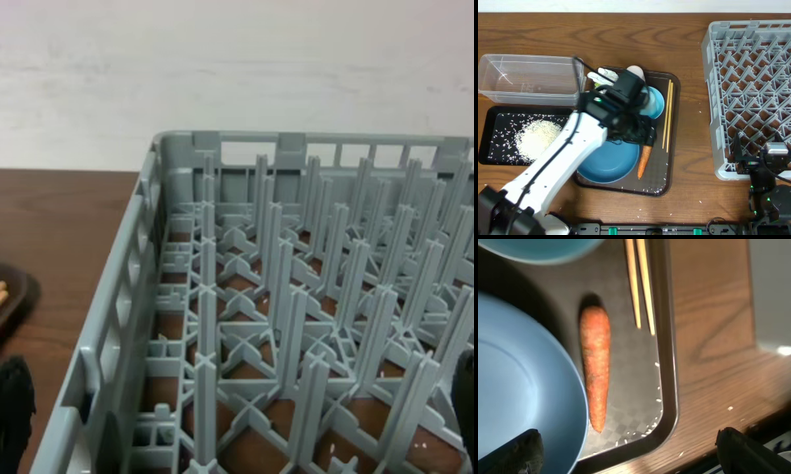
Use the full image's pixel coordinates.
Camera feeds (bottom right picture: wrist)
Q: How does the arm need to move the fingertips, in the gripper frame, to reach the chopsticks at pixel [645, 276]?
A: right by 1.6 cm, up by 4.8 cm, forward by 15.9 cm
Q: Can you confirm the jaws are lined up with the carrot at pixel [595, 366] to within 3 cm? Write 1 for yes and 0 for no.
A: 0
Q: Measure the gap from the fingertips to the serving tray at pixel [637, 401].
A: around 16.6 cm
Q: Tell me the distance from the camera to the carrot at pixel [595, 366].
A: around 21.3 cm
